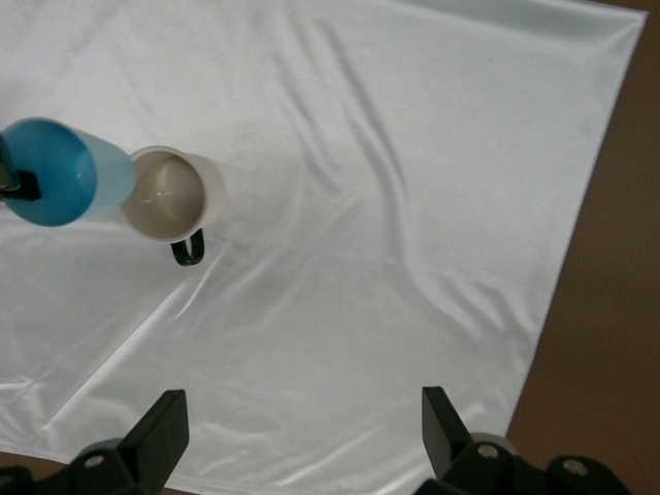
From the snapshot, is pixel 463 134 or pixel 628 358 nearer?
pixel 463 134

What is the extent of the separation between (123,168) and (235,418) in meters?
0.352

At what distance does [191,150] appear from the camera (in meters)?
0.468

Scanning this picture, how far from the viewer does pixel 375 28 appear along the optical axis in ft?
1.447

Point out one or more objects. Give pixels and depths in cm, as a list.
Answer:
- cloth (413, 206): 47.7 cm
- cup (62, 170): 31.5 cm
- mug (170, 194): 46.5 cm

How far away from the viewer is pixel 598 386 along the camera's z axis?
1.695 ft

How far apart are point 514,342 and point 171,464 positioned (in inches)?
18.58

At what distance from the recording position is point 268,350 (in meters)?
0.514

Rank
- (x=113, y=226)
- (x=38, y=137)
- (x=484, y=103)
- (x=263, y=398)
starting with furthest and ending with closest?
(x=263, y=398) > (x=113, y=226) > (x=484, y=103) > (x=38, y=137)

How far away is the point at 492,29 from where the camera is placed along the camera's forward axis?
1.440 feet

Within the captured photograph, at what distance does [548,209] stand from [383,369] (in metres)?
0.283

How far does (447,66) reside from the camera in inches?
17.61

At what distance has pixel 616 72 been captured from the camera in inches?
17.52

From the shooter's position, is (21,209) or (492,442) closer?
(492,442)

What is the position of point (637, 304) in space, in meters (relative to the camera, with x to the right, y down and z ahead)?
(0.383, 0.070, 0.495)

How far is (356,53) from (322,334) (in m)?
0.337

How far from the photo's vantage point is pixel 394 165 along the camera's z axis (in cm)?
46.9

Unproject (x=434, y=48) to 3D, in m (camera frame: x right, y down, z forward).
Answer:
(0.114, -0.224, 0.444)
